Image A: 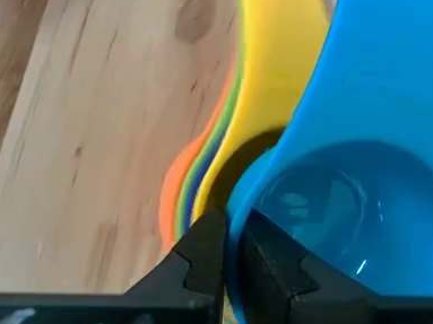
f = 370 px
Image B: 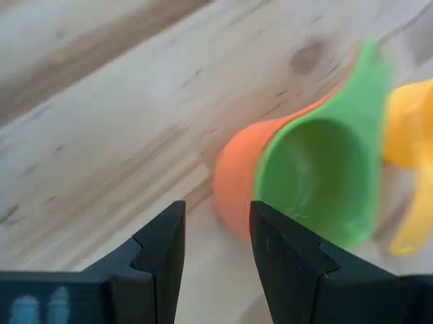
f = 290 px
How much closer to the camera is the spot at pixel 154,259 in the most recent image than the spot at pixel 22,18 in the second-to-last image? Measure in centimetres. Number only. 9.3
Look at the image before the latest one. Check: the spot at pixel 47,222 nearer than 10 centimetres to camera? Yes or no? no
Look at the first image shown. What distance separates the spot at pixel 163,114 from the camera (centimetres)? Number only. 17.3
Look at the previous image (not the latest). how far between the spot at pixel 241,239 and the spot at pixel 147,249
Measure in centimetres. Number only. 9.2
